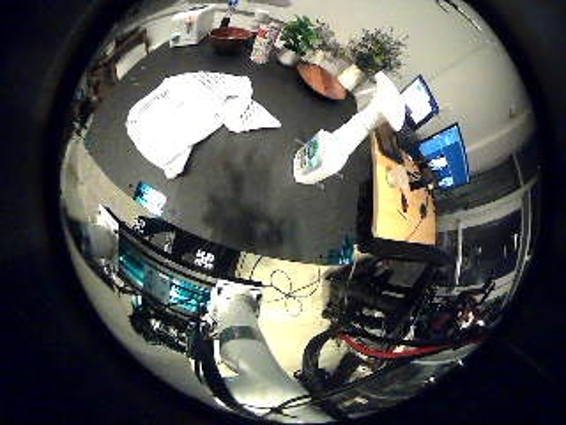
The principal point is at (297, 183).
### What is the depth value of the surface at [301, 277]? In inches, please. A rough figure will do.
Around 39 inches

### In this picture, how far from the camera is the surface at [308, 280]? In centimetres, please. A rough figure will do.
Around 102 centimetres

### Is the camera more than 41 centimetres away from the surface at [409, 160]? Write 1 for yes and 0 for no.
1

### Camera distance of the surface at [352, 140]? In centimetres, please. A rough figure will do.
Around 20 centimetres

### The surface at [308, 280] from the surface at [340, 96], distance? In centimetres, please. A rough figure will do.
Around 139 centimetres

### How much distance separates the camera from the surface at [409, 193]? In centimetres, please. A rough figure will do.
Around 70 centimetres

